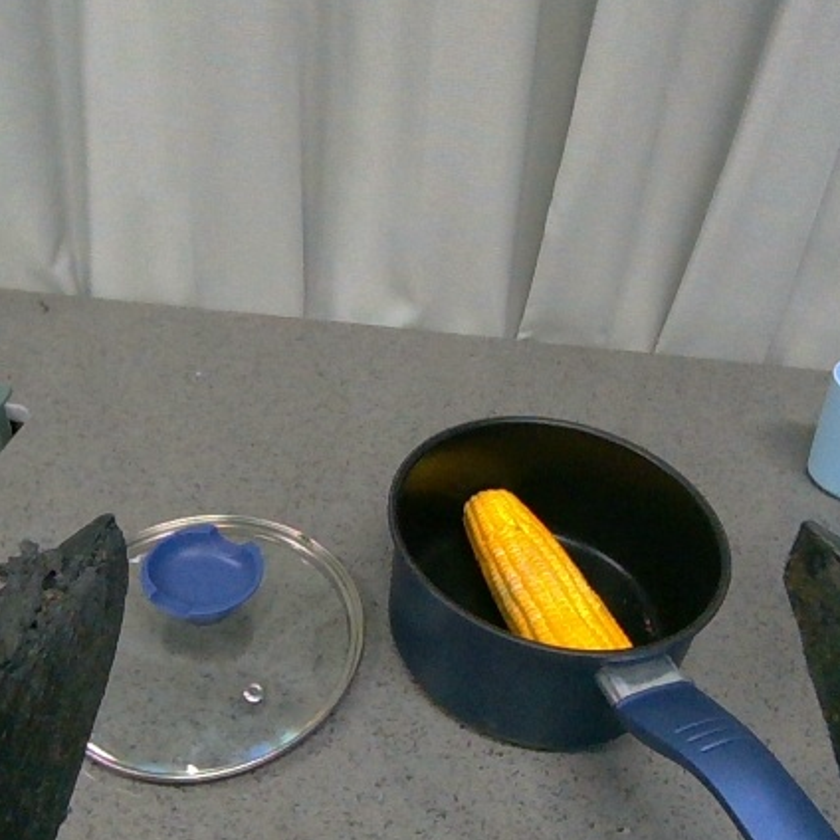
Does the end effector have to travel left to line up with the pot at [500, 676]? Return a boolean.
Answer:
False
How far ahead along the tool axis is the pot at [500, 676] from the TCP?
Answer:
I'd say 16.3 cm.
